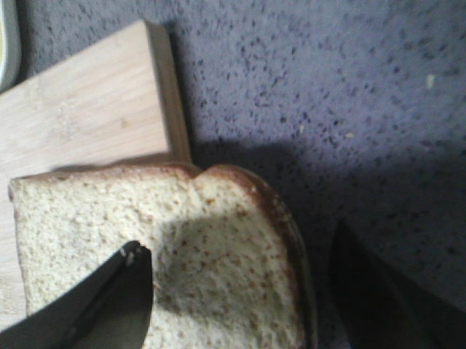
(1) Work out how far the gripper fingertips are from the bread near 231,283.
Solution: 0.8 cm
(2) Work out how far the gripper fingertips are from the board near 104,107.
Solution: 10.3 cm
